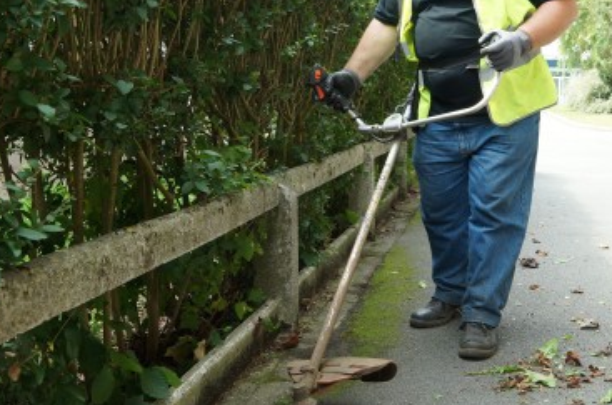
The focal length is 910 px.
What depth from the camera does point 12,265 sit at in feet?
6.98

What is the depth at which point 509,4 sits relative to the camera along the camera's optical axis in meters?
3.99

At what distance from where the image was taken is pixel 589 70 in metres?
49.4

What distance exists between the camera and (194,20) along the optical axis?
3498mm

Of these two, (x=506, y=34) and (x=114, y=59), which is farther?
(x=506, y=34)

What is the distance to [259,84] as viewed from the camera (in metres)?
4.43

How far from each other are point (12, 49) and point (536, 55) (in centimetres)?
259

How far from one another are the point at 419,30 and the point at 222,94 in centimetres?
100

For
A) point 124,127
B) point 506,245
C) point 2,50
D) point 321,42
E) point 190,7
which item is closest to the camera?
point 2,50

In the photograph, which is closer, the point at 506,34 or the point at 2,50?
the point at 2,50

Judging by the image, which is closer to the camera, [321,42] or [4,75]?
[4,75]

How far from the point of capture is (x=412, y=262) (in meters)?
6.25

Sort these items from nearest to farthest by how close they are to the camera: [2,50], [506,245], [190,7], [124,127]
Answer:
[2,50] < [124,127] < [190,7] < [506,245]

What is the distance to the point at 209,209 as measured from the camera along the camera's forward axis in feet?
11.0

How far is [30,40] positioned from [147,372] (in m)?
1.21

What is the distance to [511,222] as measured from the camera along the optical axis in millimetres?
4168

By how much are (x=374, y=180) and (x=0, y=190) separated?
17.4 feet

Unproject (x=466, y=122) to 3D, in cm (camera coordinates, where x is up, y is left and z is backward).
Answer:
(38, -76, -426)

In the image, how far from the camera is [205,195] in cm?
347

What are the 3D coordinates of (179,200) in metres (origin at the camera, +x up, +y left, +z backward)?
(0.01, 0.47, -3.47)

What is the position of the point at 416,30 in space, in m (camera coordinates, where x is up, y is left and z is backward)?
(0.82, -0.52, -4.31)

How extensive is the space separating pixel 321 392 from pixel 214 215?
79 centimetres

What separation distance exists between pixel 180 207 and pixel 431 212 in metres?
1.54
